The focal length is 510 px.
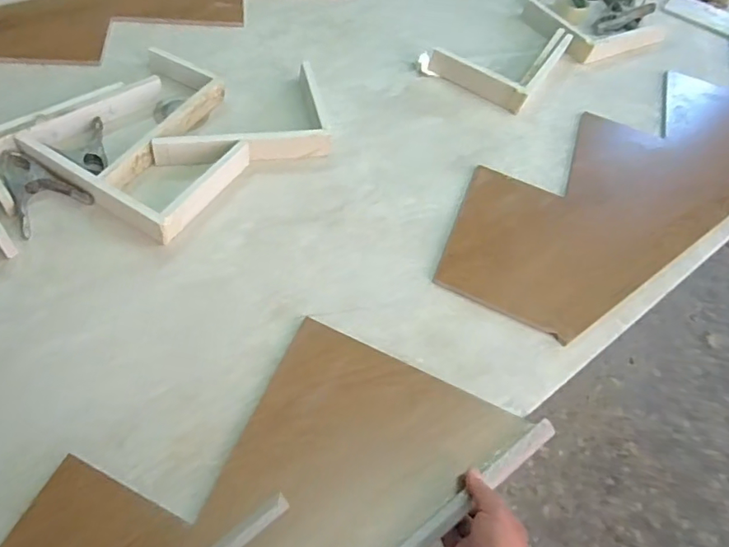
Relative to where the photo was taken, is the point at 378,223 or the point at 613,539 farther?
the point at 613,539

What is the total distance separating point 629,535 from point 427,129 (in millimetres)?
1321

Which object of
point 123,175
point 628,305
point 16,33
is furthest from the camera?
point 16,33

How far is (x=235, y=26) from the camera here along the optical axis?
1060 mm

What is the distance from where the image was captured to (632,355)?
6.247ft

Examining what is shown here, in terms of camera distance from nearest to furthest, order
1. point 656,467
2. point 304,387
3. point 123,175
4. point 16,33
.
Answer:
point 304,387 → point 123,175 → point 16,33 → point 656,467

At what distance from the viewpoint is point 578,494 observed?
1.639 meters

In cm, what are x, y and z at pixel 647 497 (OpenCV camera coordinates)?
(82.3, 65.3, 168.4)

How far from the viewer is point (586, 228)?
936 mm

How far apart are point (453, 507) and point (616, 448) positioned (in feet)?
4.449

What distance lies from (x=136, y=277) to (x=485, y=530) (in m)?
0.523

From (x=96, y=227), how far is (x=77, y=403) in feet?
0.870

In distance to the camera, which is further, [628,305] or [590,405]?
[590,405]

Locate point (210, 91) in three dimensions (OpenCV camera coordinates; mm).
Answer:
(-284, -335, 883)

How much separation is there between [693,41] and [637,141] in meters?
0.483

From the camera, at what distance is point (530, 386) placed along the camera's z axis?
0.732 metres

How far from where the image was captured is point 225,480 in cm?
58.0

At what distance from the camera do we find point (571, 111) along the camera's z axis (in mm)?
1128

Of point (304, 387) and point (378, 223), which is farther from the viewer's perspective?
point (378, 223)

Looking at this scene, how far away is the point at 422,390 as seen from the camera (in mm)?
683

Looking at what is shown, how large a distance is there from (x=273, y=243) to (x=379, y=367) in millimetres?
238

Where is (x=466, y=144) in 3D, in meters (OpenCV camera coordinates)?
(0.194, -0.253, 1.000)

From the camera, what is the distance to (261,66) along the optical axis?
3.300 ft
